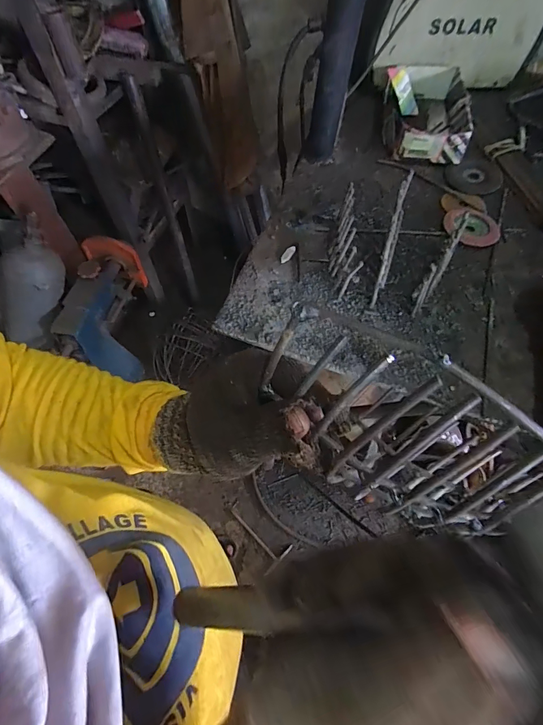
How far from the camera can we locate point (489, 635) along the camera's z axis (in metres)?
0.122

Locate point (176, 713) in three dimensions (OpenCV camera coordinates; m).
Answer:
(-0.065, 0.238, 0.255)

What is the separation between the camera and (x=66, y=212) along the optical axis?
1396mm

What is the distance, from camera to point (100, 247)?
1201 mm

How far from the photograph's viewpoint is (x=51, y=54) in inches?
31.19

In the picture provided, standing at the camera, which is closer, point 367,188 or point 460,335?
point 460,335

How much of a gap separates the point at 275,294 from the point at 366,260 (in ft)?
0.521

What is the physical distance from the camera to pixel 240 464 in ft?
0.773

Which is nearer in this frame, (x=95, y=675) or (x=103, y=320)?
(x=95, y=675)

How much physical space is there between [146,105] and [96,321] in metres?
0.649

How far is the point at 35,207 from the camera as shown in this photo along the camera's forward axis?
1.033 meters

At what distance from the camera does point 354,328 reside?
52.8 centimetres

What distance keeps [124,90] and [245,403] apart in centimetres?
116.8

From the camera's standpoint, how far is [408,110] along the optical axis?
75.0cm

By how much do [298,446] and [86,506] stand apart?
0.189 m

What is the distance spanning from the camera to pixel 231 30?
88.0 centimetres

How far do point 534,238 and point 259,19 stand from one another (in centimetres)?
95.1

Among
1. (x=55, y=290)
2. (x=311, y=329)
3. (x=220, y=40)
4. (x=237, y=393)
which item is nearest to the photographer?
(x=237, y=393)

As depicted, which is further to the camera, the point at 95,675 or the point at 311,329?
the point at 311,329

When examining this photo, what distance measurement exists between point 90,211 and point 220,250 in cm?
52.4

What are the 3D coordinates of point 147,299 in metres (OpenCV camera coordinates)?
(-0.540, -0.276, 1.642)

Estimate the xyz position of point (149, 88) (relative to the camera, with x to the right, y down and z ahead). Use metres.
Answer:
(-0.342, -0.766, 1.050)

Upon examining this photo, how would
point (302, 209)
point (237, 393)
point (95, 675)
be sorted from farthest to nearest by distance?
point (302, 209) → point (237, 393) → point (95, 675)
